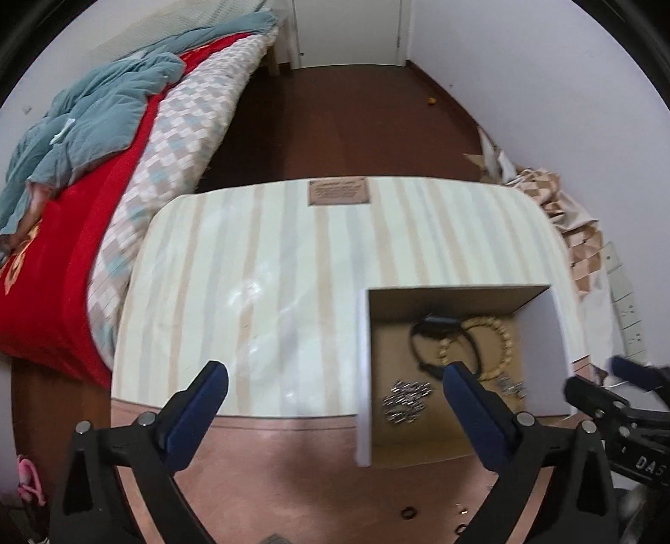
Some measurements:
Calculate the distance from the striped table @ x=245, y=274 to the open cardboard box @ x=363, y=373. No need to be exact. approx. 0.17m
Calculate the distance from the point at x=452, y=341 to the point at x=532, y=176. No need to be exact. approx. 0.72m
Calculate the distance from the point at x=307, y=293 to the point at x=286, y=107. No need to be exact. approx. 1.44m
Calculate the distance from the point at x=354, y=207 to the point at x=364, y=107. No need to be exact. approx. 1.30m
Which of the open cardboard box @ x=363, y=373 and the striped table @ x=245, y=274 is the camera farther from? the striped table
